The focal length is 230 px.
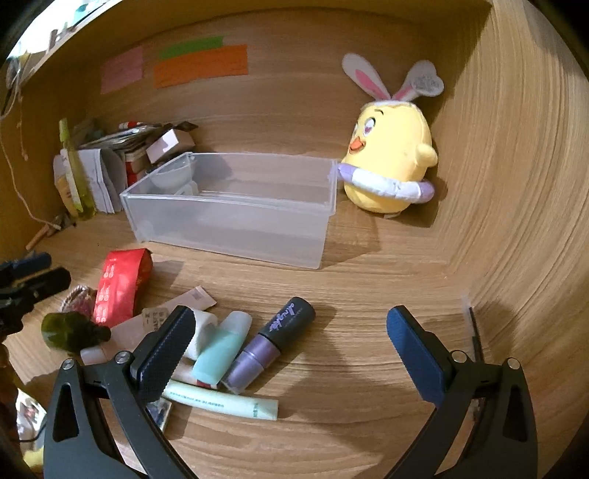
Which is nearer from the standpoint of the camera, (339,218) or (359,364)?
(359,364)

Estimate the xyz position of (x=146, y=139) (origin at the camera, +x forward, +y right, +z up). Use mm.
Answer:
(338, -275, 201)

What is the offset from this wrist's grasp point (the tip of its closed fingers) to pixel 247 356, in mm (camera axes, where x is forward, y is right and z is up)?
(15, -31, -42)

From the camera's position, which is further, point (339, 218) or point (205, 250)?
point (339, 218)

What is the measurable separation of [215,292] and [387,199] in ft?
0.777

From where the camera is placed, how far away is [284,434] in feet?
0.376

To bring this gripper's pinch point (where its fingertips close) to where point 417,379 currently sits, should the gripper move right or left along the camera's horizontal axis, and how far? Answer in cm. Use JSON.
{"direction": "right", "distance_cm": 4.9}

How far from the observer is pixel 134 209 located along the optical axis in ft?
0.776

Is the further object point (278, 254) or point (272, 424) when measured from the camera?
point (278, 254)

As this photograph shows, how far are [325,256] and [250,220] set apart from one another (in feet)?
0.321

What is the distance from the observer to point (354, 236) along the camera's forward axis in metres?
0.293

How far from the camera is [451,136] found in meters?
0.236

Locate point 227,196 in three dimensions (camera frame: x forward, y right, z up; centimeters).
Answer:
(37.3, -10.7, 8.2)

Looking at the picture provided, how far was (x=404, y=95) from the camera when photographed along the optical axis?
25.6 cm

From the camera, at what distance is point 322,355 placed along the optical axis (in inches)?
6.56

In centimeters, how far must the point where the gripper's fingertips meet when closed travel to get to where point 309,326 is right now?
7.0

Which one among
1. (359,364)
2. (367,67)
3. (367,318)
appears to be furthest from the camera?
(367,67)

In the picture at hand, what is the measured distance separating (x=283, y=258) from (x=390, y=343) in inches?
5.47

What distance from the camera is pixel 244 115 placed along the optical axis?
0.376 meters

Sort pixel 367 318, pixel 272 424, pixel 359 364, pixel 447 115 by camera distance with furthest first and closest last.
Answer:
pixel 447 115, pixel 367 318, pixel 359 364, pixel 272 424

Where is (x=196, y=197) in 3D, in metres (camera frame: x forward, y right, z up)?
(0.214, -0.095, 0.048)

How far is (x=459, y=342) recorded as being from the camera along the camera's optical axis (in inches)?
6.34

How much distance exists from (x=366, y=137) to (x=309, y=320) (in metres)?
0.249

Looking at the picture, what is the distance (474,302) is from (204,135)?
0.524 meters

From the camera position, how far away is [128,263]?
196mm

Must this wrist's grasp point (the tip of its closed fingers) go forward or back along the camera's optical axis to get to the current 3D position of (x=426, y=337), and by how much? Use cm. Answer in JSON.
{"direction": "back", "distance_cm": 5.5}

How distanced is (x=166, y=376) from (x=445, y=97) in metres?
0.419
